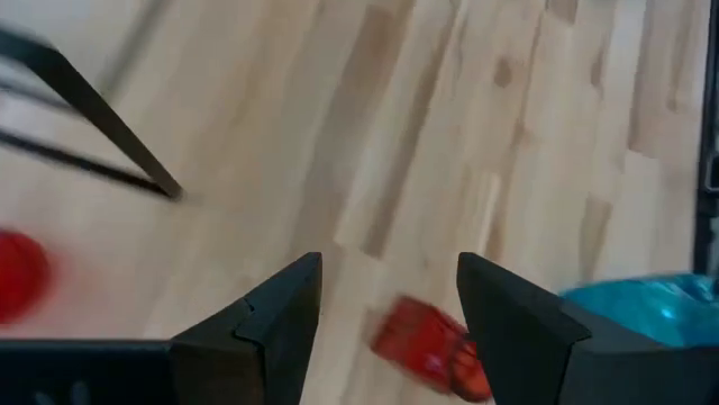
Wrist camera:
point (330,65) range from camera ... 332 mm
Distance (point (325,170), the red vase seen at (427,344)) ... 161 mm
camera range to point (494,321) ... 83 mm
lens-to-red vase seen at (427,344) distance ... 229 mm
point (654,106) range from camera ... 409 mm
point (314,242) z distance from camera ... 297 mm
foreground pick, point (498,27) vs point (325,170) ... Point (325,170)
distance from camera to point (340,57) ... 336 mm
